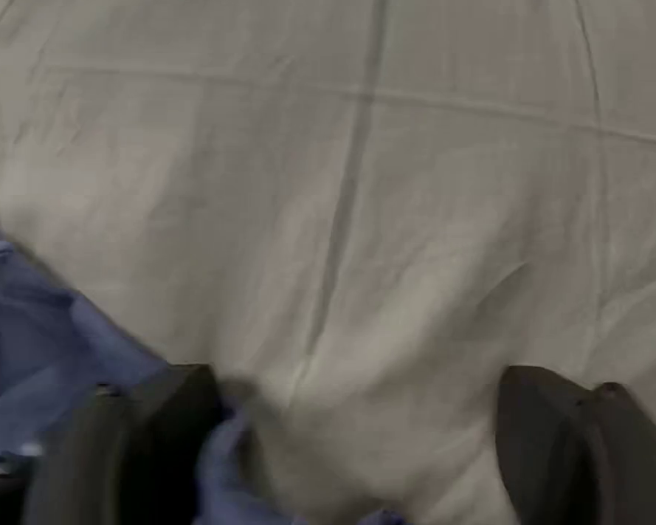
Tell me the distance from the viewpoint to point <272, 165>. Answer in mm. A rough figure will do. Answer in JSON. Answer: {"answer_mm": 105}
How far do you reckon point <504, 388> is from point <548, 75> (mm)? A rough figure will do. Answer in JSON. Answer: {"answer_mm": 91}
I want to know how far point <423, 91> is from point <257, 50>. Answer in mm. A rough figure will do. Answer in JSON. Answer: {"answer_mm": 49}
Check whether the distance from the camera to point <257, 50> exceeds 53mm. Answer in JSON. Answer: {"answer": true}
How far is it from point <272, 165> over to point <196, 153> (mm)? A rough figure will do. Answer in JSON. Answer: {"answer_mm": 21}
